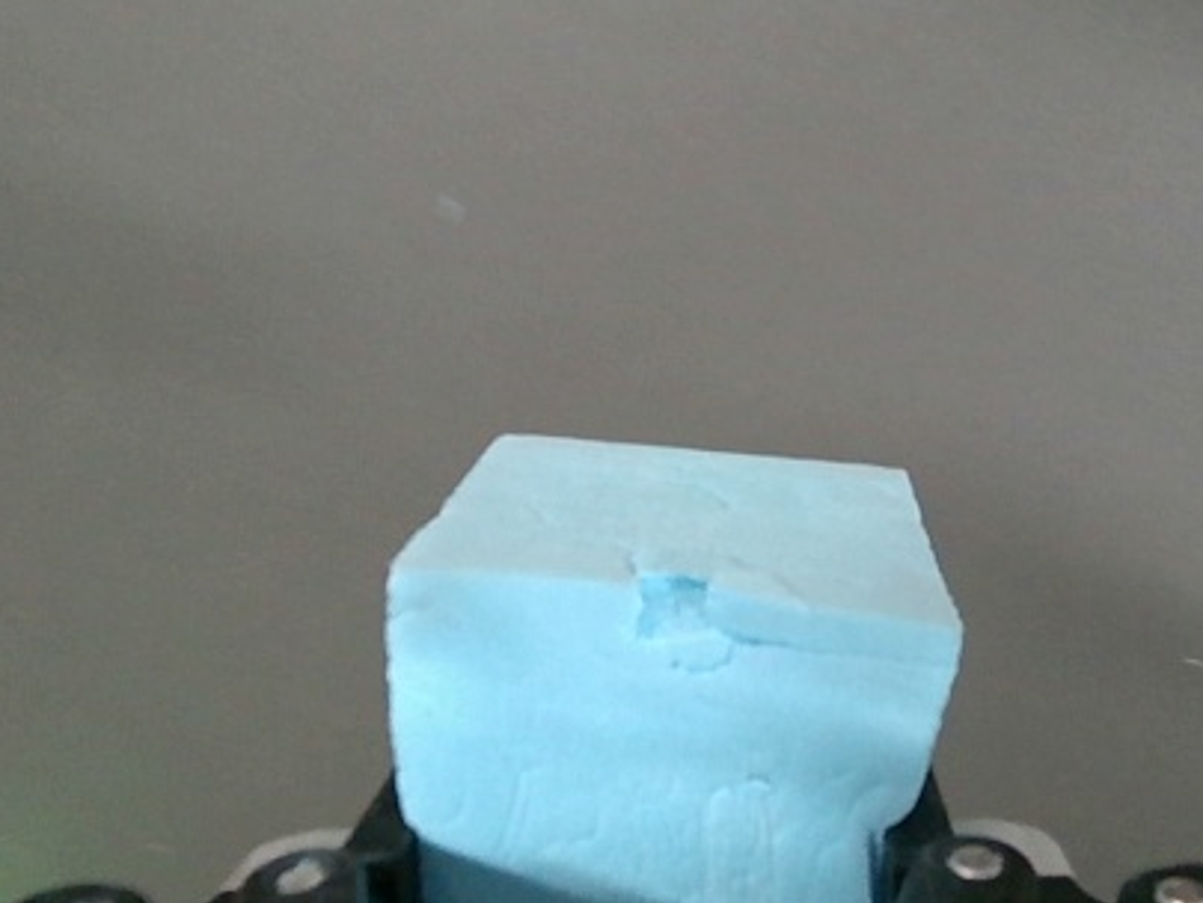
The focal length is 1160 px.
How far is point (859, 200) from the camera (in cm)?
49.5
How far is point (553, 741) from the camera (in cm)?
11.7
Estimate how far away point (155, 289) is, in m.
0.51
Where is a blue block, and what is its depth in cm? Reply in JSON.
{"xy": [672, 663], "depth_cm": 11.5}
